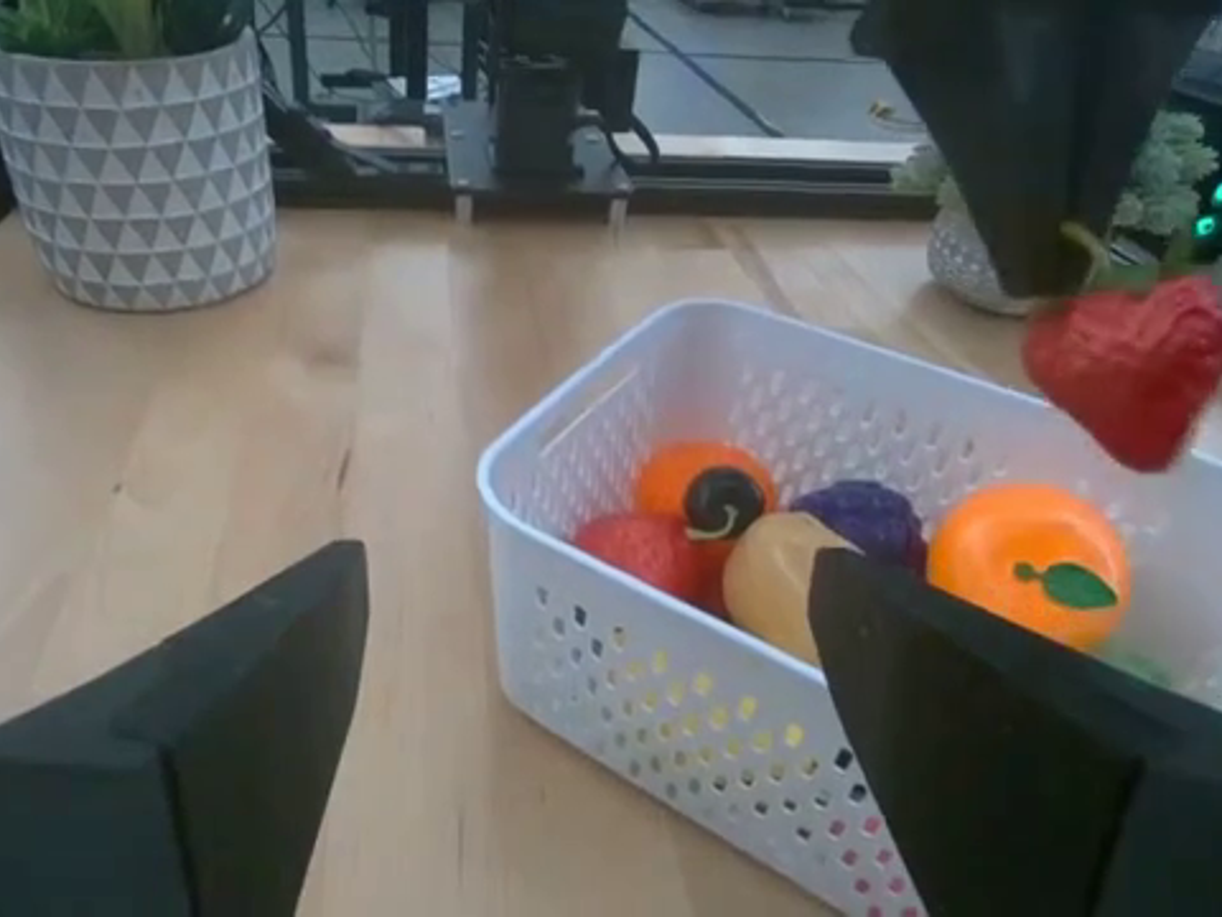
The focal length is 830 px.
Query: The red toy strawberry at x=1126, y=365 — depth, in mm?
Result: 149 mm, roughly.
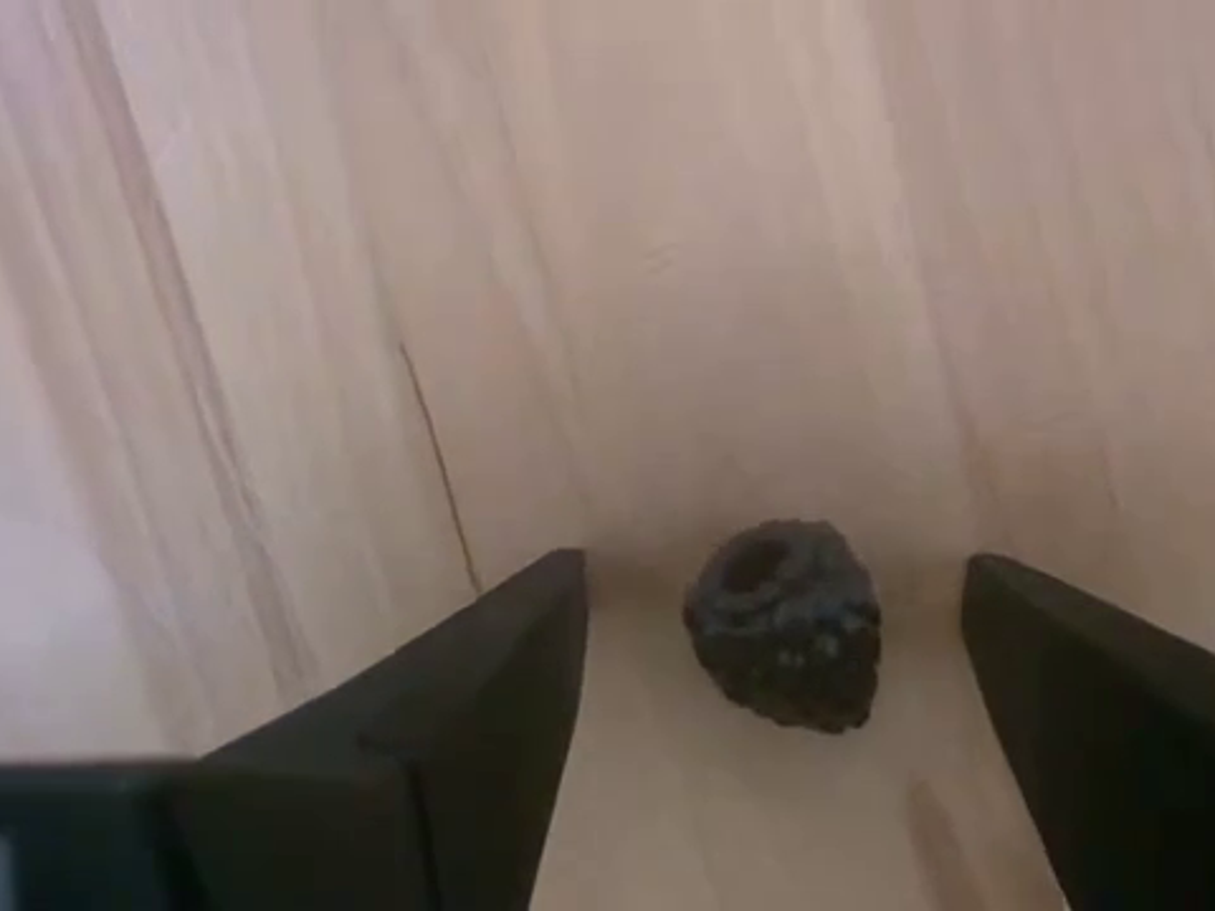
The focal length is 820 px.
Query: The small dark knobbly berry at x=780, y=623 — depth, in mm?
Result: 90 mm, roughly.
